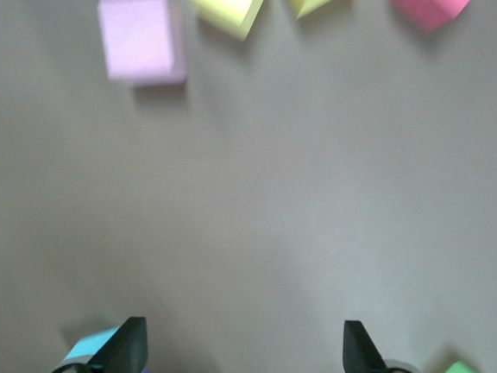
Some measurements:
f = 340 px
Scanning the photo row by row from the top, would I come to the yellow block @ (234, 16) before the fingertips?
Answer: yes
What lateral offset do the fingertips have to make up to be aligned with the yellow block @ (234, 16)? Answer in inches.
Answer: 0.7 in left
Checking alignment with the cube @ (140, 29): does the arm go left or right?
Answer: left
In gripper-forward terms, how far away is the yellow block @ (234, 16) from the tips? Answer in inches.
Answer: 5.9 in
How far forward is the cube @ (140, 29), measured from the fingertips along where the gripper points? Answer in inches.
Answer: 6.0 in
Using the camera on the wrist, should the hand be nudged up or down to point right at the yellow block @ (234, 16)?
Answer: up
